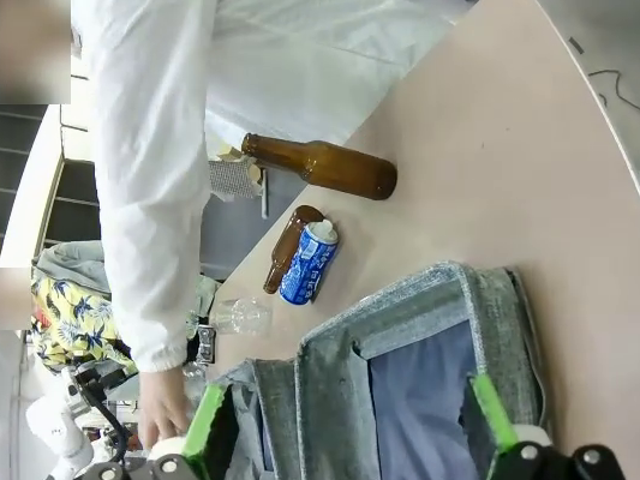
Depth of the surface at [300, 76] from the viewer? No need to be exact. roughly 582 mm
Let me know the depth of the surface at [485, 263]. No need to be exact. roughly 385 mm
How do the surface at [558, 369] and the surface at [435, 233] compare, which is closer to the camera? the surface at [558, 369]
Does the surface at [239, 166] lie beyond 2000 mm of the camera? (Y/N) Y
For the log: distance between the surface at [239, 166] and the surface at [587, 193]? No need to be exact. roughly 2839 mm
